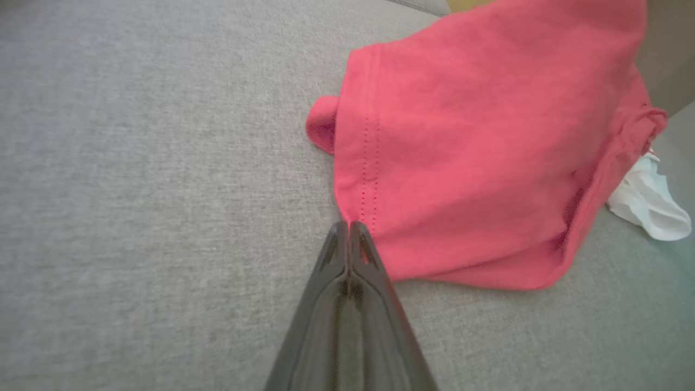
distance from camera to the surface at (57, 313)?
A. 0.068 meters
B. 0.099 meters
A

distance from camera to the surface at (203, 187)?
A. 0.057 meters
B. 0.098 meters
B

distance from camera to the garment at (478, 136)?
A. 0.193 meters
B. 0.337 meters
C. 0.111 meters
C

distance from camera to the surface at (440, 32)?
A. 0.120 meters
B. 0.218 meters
A

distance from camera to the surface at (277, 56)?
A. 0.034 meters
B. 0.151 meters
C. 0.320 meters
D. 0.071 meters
B

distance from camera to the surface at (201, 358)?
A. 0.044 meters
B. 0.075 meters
B

